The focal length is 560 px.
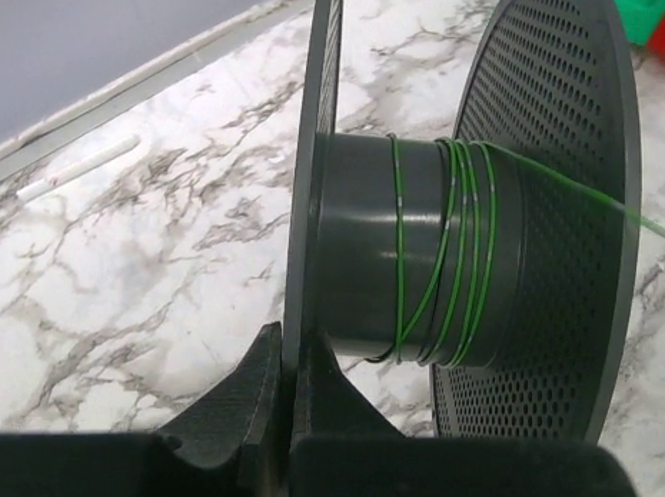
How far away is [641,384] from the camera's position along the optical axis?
0.441 metres

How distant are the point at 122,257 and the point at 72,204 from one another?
0.077 metres

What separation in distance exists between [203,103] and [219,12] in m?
0.102

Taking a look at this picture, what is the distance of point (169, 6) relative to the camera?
20.95 inches

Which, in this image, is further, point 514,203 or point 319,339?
point 514,203

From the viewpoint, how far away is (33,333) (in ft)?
1.602

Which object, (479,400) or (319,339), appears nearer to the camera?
(319,339)

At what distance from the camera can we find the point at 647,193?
49.0 centimetres

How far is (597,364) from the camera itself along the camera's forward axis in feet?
0.405

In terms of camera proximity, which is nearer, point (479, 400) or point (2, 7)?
point (479, 400)

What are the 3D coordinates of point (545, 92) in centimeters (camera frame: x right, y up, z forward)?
(5.9, 4.4, 15.8)

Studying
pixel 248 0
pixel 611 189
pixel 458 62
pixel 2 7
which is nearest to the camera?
pixel 611 189

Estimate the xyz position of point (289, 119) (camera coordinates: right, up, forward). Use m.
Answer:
(-0.041, 0.123, 0.537)

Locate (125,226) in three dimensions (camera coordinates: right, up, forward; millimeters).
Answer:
(-192, 20, 514)

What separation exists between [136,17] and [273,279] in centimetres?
27.8

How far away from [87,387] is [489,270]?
0.416 m

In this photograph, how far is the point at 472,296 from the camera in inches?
6.41

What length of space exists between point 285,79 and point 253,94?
0.113ft

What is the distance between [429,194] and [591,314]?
0.193ft

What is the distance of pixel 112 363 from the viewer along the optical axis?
0.475 metres

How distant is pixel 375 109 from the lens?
21.00 inches

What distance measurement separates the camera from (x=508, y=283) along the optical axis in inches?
6.34

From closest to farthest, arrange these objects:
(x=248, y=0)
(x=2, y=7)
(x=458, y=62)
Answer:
(x=2, y=7) → (x=458, y=62) → (x=248, y=0)
